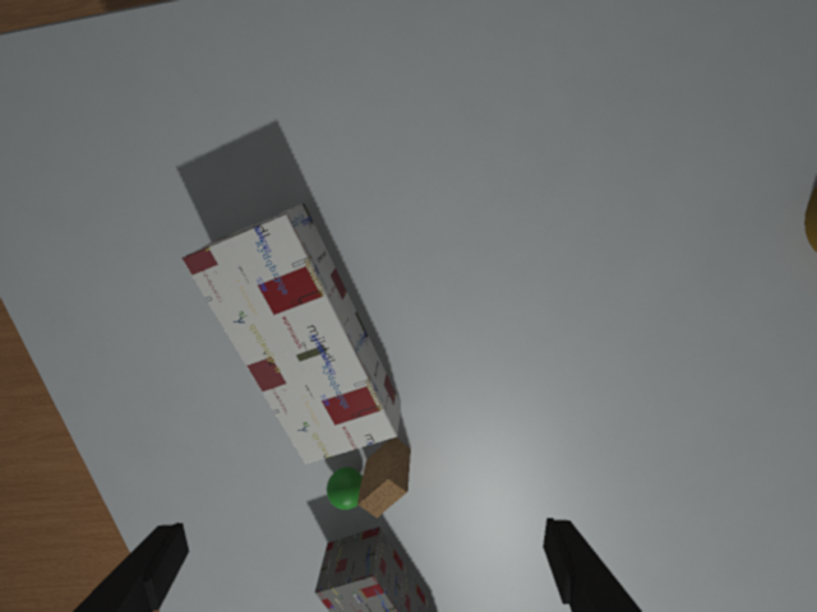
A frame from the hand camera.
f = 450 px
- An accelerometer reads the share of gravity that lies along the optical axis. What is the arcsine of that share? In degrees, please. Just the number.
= 68
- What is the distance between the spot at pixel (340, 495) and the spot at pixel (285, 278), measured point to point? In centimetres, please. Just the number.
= 20.9
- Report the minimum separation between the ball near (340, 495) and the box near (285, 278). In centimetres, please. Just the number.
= 3.9
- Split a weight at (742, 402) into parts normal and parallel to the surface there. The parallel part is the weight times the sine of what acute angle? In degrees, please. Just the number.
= 0
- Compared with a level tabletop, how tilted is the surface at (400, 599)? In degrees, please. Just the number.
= 90
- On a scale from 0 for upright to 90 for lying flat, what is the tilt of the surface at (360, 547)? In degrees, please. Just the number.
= 0
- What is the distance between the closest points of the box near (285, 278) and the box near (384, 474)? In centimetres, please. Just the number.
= 2.9
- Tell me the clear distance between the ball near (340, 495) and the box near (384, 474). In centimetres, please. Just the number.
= 0.6
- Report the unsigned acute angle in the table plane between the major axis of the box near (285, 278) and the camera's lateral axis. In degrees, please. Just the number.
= 68
